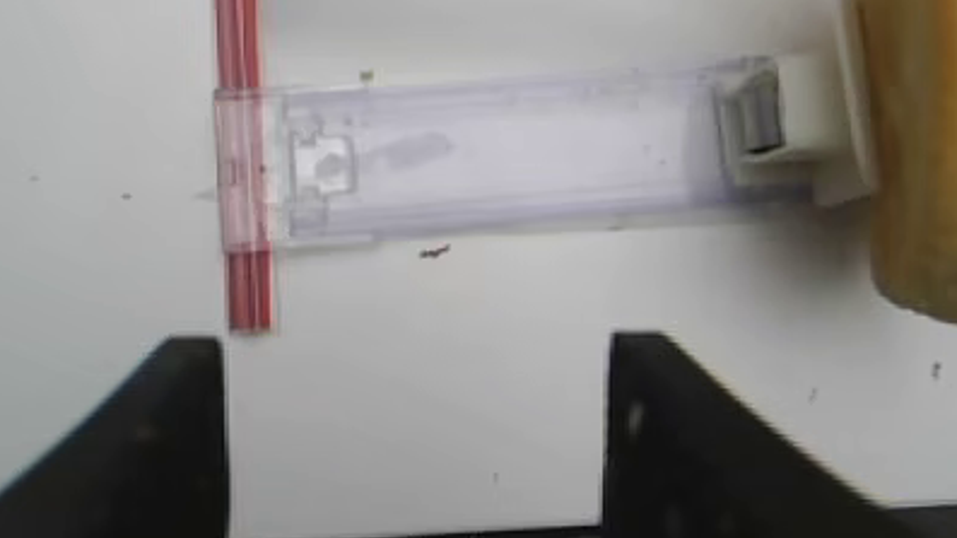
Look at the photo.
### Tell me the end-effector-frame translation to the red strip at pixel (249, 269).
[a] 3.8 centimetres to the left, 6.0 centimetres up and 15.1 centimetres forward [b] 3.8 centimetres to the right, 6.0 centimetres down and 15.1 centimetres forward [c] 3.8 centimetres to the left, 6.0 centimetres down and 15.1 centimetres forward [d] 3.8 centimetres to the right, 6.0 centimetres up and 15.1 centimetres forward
[c] 3.8 centimetres to the left, 6.0 centimetres down and 15.1 centimetres forward

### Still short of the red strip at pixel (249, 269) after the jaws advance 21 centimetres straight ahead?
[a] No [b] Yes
[a] No

